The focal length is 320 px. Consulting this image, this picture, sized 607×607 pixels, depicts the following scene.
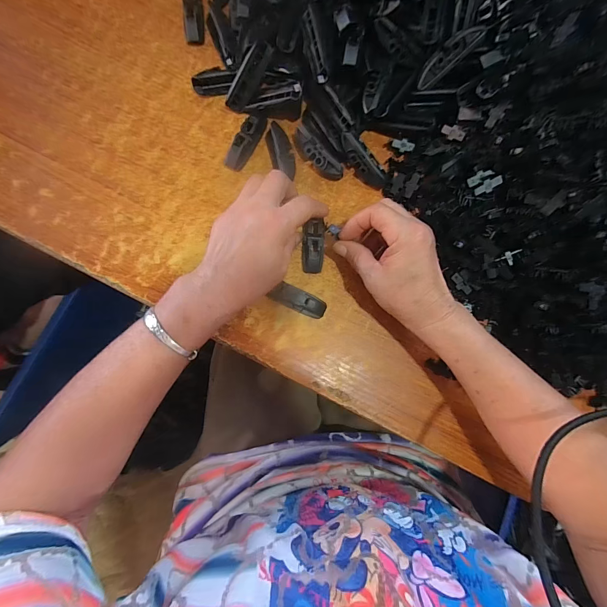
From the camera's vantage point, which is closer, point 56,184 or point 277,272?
point 277,272

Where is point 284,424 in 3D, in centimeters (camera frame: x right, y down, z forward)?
(-2.4, 15.8, 41.4)

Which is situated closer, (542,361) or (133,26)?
(542,361)

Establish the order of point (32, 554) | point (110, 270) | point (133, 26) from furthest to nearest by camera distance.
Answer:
point (133, 26)
point (110, 270)
point (32, 554)

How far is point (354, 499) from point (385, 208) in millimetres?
261

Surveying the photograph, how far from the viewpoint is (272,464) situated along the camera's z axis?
0.37 metres

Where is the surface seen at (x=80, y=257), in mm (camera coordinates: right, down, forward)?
(-233, -48, 332)

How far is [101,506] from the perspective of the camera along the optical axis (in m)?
0.71

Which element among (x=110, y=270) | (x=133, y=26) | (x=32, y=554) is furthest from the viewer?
(x=133, y=26)

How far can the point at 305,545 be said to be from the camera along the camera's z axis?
0.771ft

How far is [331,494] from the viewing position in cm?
29.4

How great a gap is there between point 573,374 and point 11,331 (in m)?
0.93

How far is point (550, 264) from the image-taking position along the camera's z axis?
298mm

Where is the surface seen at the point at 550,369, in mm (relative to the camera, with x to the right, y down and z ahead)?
(261, 69, 335)

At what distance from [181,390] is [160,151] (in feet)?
2.33

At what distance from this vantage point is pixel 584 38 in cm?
27.3

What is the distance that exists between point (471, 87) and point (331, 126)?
145mm

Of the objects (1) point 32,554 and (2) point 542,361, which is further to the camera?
(2) point 542,361

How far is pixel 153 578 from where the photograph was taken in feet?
0.74

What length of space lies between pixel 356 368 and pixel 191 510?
0.814ft

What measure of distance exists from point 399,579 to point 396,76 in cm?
45.9

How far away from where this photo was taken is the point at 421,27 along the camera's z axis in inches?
12.76

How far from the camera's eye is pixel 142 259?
337 millimetres
